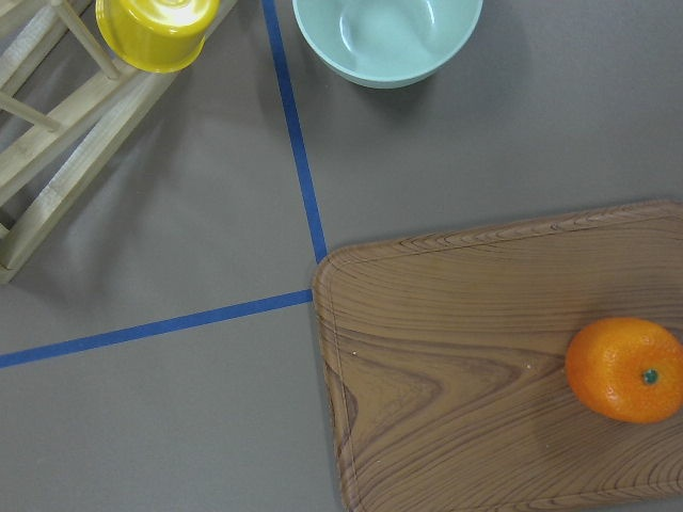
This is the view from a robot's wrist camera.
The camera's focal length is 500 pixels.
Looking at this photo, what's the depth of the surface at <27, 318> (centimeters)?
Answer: I'd say 39.7 centimeters.
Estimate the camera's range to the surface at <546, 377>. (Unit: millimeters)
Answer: About 365 millimeters.
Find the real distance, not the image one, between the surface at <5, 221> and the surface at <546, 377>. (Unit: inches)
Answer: Somewhere around 17.4 inches.
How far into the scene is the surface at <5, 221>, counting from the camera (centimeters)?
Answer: The camera is 40.2 centimeters from the surface at <5, 221>.
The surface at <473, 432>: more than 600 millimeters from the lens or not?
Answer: no
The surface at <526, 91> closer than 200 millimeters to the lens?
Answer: no
